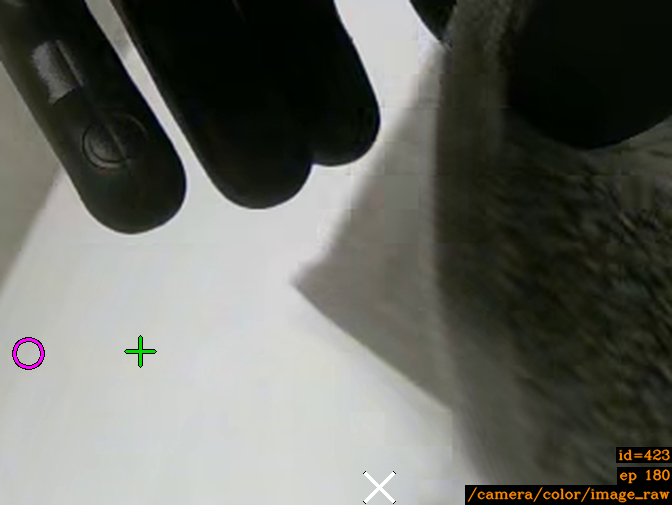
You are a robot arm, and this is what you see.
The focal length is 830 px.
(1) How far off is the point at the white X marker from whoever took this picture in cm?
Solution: 29.2
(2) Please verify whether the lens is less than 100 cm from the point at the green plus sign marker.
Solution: Yep
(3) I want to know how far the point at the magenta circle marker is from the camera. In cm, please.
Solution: 61.6
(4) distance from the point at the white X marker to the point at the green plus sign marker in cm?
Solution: 22.0
